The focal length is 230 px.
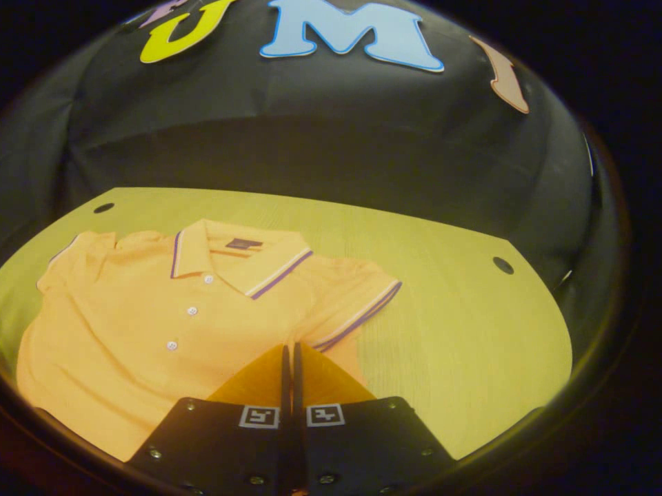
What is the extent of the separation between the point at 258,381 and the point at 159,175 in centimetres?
57.6

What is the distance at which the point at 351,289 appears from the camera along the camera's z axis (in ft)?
0.700

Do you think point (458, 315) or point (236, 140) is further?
point (236, 140)

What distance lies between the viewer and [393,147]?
367 millimetres

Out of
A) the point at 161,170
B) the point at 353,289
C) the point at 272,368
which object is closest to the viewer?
the point at 272,368

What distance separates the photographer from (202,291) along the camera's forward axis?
0.177 m

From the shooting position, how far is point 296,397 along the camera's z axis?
0.249 ft

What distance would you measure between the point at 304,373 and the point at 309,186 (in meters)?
0.393

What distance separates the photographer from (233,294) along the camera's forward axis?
0.187 m

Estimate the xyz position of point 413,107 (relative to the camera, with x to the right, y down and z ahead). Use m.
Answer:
(0.169, -0.292, 0.310)

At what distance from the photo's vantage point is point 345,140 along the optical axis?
1.197 feet

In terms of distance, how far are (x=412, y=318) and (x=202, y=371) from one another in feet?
0.651

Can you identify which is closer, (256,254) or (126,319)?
(126,319)

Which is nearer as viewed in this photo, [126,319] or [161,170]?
[126,319]

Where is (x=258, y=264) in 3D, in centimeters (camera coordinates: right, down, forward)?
(-7.7, 2.0, 22.6)

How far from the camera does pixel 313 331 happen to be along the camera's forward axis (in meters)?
0.167

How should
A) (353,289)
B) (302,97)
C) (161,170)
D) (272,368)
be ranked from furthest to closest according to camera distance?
(161,170) > (302,97) > (353,289) > (272,368)

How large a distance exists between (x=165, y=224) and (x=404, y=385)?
1.310 feet

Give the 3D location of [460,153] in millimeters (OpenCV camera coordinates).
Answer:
(277, -214, 357)

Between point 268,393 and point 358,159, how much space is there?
16.35 inches

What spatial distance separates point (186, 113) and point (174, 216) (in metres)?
0.276

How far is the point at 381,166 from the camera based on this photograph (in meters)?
0.392

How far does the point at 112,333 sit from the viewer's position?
0.329 feet
